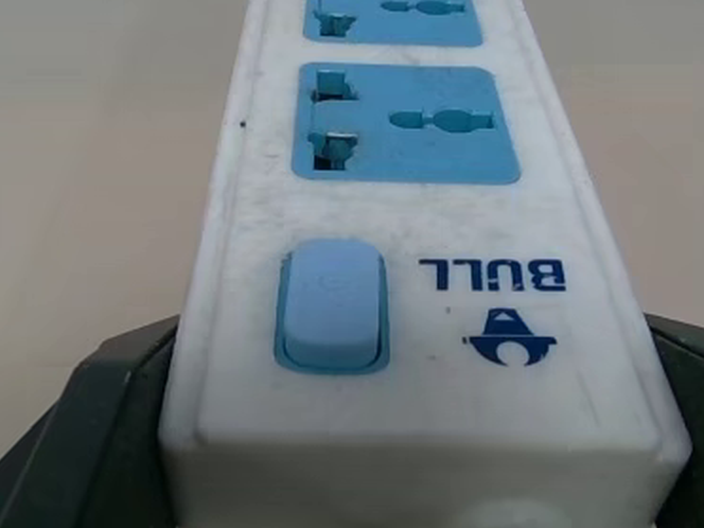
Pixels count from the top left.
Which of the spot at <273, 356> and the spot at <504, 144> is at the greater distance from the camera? the spot at <504, 144>
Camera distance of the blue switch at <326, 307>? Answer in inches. 3 inches
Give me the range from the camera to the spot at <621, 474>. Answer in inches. 3 inches
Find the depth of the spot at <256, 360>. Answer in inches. 3 inches
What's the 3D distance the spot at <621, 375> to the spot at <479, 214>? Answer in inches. 1 inch
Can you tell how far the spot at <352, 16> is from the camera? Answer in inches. 5 inches
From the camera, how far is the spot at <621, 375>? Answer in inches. 3 inches
